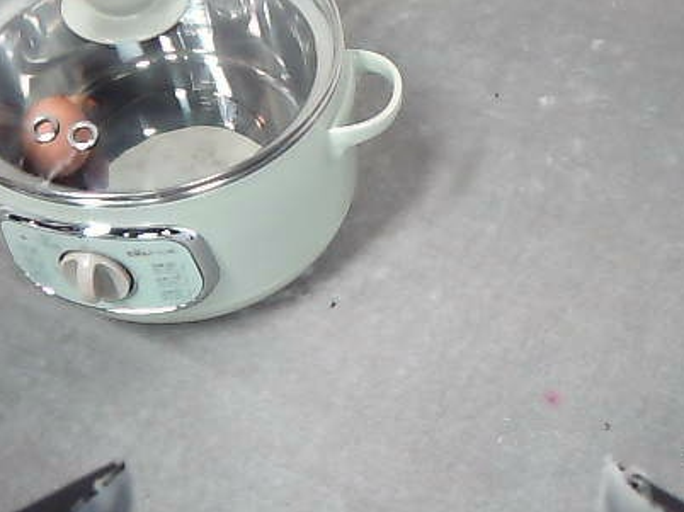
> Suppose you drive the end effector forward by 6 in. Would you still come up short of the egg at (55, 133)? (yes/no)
yes
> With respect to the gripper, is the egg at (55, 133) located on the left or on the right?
left
